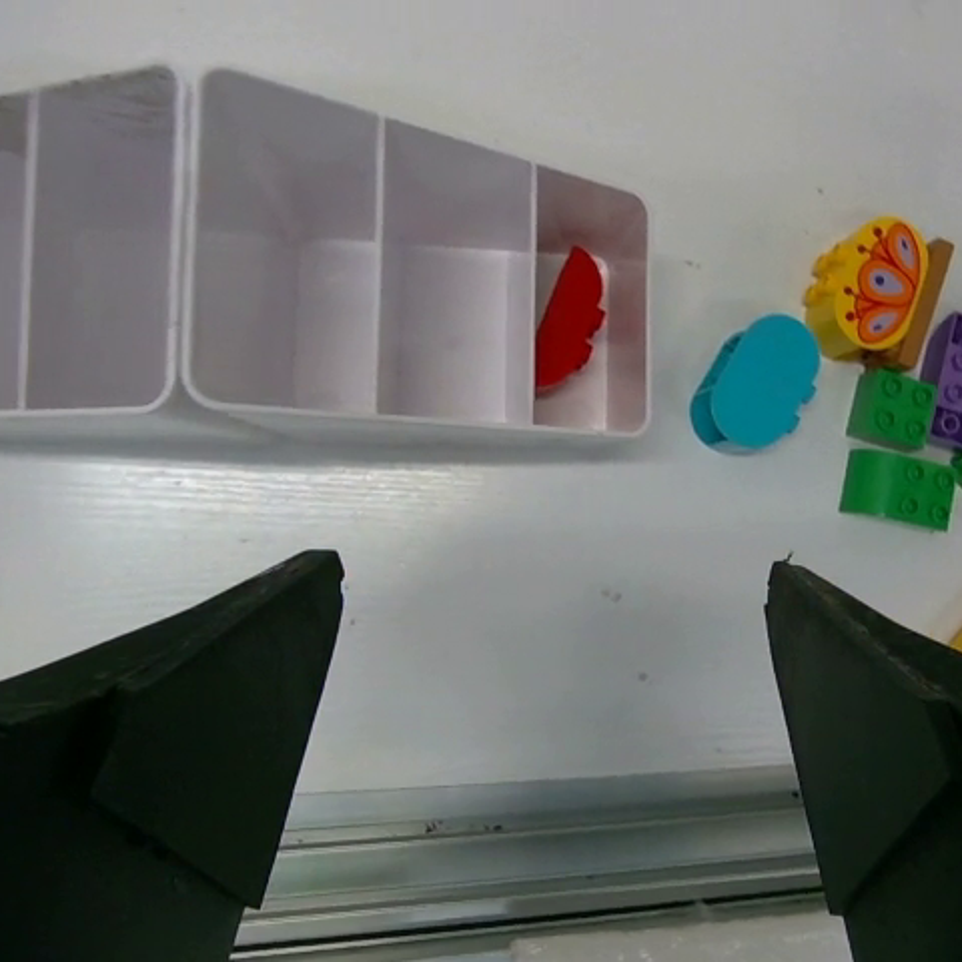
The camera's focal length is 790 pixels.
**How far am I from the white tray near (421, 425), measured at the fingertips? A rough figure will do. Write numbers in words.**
twelve centimetres

